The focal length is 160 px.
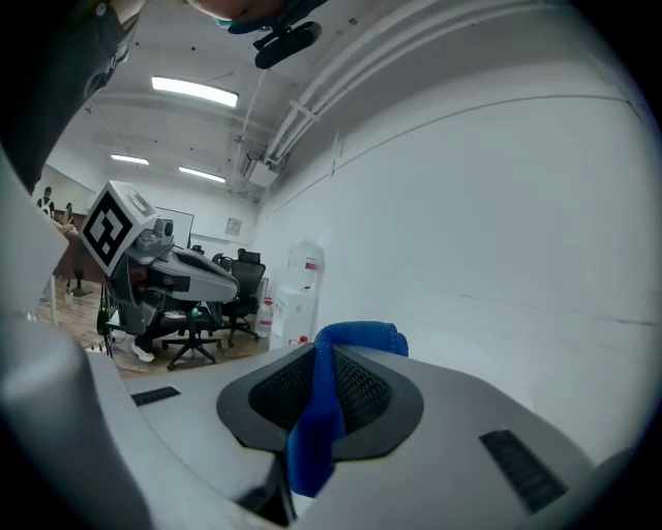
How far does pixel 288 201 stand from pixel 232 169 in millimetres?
2821

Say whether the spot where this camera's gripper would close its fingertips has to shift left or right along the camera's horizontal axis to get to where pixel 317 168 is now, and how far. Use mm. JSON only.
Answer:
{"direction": "left", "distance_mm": 167}

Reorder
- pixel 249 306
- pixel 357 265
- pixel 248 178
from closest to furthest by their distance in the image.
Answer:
pixel 357 265 < pixel 249 306 < pixel 248 178

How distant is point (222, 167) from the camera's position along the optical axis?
3579mm

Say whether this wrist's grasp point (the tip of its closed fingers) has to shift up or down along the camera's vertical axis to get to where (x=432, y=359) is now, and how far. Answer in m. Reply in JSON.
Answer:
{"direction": "down", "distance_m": 0.403}

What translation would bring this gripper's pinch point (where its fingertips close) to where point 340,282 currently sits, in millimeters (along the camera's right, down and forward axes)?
(96, 85, 1138)

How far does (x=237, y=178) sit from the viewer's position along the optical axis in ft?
12.540

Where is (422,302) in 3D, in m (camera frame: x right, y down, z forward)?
(0.471, 0.193, 0.717)

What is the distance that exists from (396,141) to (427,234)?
0.797 metres

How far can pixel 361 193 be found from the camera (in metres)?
1.200

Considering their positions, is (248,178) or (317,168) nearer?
(317,168)

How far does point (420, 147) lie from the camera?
0.792 meters

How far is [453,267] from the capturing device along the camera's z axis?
0.620m

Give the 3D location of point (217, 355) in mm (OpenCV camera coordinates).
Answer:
(-1201, 975, 1333)

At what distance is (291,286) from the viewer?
4.655ft

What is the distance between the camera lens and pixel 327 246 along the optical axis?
147.2 cm

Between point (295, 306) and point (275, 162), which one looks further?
point (275, 162)

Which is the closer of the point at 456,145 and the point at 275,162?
the point at 456,145

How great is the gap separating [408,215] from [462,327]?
0.656m

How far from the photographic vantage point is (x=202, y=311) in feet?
4.153

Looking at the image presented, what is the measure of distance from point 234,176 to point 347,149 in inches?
147.50

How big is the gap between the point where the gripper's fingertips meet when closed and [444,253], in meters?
0.800

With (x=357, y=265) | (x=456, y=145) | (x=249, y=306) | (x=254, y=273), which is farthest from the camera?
(x=254, y=273)

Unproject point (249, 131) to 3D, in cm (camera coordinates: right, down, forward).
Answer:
(-160.1, -266.7, 238.2)

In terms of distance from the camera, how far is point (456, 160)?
0.612 m

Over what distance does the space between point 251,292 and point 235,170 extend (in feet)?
10.730

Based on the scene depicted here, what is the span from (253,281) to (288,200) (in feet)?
5.155
